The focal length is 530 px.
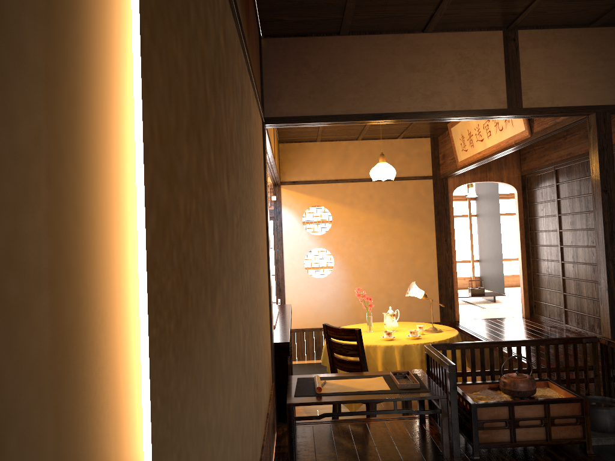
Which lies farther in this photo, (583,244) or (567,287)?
(567,287)

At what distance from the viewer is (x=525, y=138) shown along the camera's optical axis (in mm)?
4715

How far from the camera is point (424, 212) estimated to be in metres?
7.49

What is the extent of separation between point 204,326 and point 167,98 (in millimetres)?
459

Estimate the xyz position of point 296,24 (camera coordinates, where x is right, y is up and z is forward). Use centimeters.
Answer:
(-7, 123, 343)

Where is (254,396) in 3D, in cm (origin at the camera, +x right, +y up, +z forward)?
(-21, -71, 207)

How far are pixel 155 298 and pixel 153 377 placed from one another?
0.32ft

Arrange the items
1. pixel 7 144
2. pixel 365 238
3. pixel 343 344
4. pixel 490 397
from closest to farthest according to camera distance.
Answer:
pixel 7 144, pixel 490 397, pixel 343 344, pixel 365 238

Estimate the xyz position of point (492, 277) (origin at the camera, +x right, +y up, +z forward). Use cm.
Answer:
(381, -129, 1095)

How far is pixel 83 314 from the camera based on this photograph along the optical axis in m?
0.61

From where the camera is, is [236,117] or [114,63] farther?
[236,117]

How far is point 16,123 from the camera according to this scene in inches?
18.4

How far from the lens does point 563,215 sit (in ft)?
21.2

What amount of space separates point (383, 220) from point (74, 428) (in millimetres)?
7025

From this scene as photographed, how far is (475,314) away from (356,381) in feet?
17.3

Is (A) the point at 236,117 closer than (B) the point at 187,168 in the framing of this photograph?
No

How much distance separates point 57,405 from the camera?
0.53 meters

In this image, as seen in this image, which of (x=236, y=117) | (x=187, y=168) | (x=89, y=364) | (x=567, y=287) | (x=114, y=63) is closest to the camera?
(x=89, y=364)

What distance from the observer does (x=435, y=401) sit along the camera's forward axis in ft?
10.1

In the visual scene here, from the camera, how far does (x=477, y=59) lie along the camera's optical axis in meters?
3.63

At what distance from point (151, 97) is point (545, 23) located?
359cm

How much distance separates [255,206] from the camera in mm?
2567

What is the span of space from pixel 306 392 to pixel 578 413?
1490 millimetres
